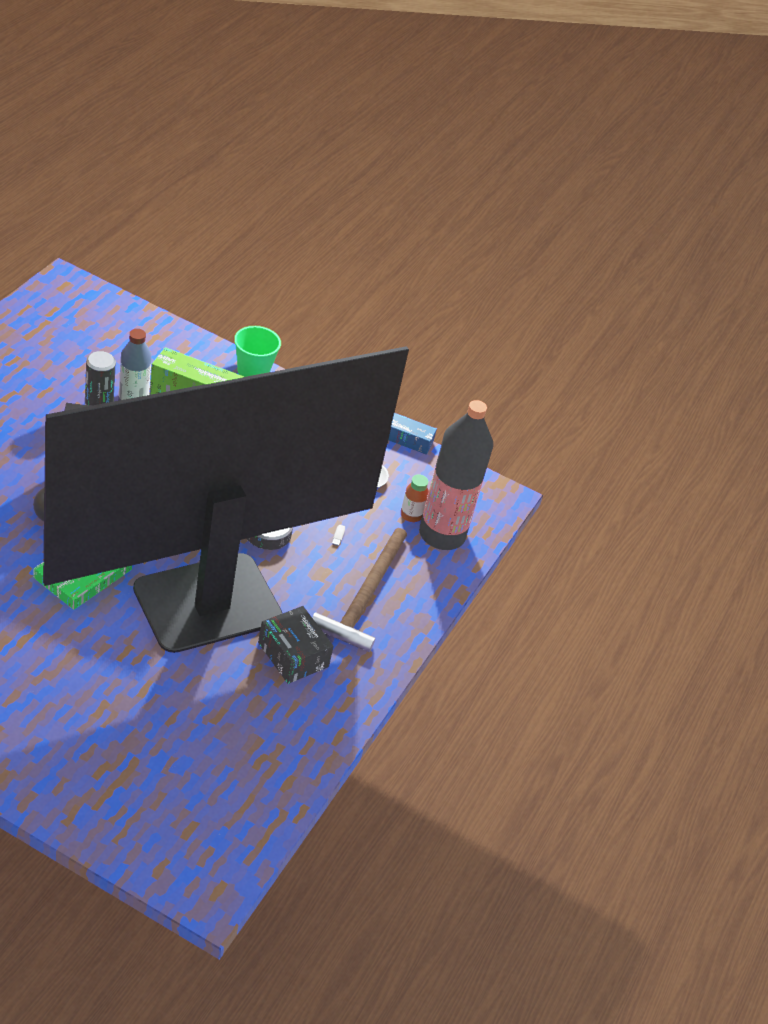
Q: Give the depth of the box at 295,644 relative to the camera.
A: Roughly 249 cm
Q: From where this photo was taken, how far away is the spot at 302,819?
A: Roughly 233 cm
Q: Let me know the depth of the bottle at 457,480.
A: Roughly 265 cm
